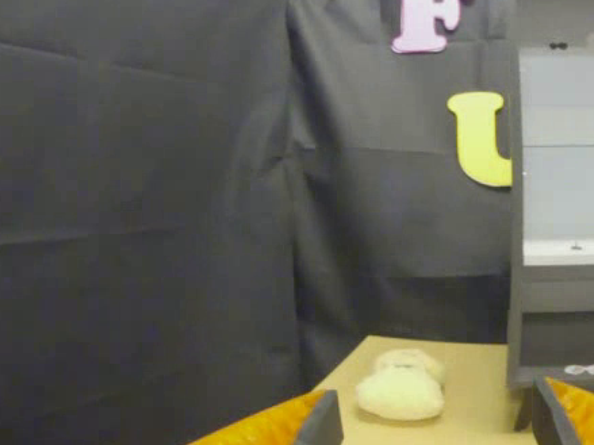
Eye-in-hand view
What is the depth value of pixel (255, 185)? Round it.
4 feet.

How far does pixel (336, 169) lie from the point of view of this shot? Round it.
4 feet.

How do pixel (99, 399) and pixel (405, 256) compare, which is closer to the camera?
Pixel (99, 399).

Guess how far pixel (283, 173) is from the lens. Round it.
4 feet.

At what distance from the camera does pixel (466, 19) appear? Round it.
4 feet.

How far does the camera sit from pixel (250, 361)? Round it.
4 feet.

